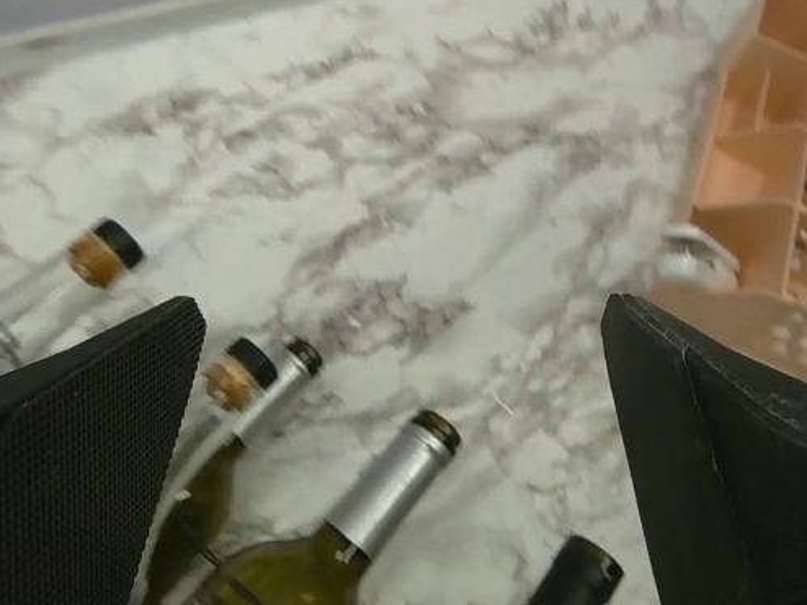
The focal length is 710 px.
How far is the wine bottle at (304, 571) laterally from where the fingertips are? 1.8 inches left
